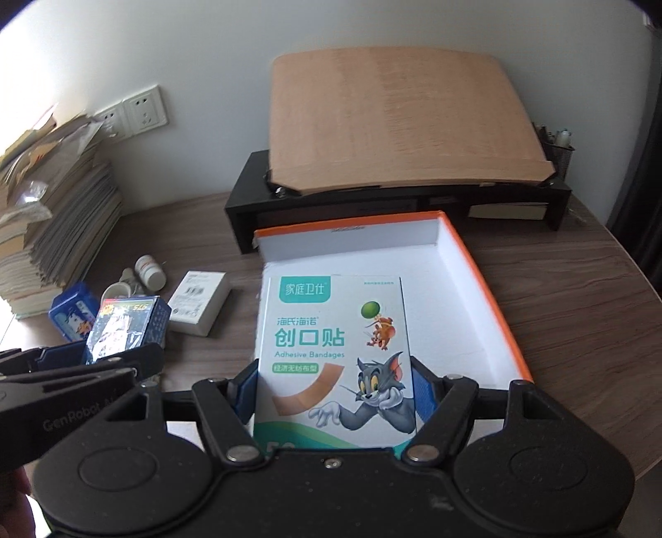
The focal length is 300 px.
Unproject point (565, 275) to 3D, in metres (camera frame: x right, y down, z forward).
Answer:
(0.313, -0.017, 0.330)

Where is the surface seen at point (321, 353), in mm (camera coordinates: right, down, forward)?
(-5, 25, 115)

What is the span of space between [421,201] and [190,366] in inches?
12.43

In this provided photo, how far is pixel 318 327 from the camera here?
4.75 inches

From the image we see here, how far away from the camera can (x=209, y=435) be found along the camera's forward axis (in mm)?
63

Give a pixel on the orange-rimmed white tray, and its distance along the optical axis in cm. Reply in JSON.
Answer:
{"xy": [471, 267], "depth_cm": 28.4}

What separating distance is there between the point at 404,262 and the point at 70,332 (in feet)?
1.284

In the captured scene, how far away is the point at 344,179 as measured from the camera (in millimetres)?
327

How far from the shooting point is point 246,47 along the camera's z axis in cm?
36.5

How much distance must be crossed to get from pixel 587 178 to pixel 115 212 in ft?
3.534

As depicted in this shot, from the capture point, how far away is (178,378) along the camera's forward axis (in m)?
0.271

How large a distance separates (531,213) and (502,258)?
109mm

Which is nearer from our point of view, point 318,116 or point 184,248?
point 318,116

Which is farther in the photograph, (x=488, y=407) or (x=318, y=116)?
(x=318, y=116)

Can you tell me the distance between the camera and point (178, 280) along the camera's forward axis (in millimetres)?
375

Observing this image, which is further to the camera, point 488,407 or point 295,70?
point 295,70

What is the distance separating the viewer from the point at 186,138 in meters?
0.465

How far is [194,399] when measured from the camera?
80 millimetres
